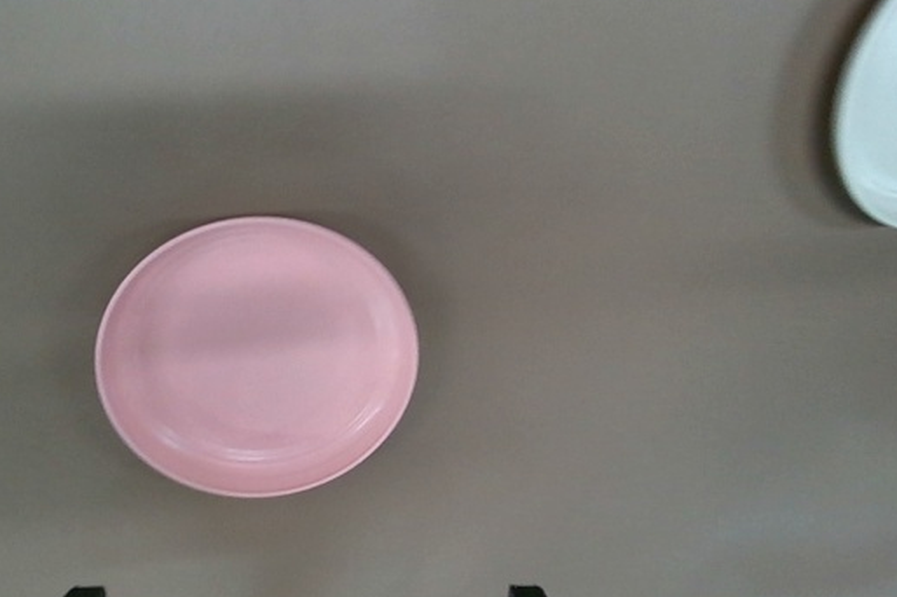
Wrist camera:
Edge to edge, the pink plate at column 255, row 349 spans 19.6 centimetres.
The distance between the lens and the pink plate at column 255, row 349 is 43.7 centimetres.
